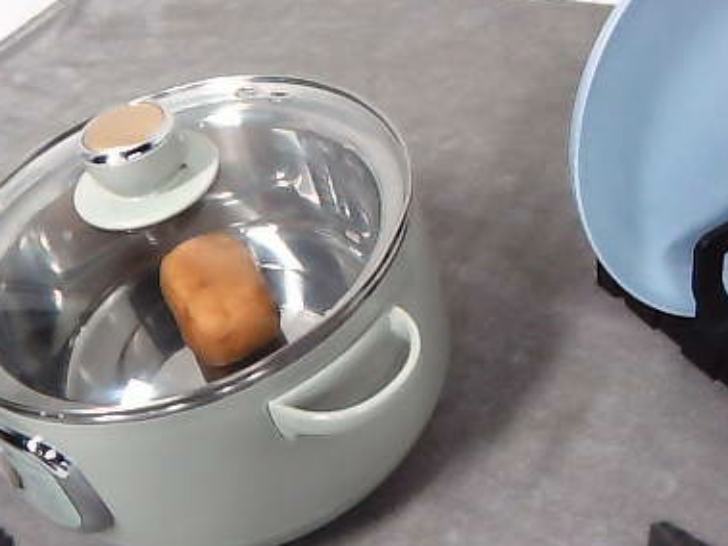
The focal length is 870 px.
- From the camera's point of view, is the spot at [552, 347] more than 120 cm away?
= No.
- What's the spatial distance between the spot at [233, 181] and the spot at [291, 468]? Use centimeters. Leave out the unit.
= 19.0
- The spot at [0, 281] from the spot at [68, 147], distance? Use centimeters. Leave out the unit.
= 8.5
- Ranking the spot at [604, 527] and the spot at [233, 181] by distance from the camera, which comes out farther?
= spot at [233, 181]
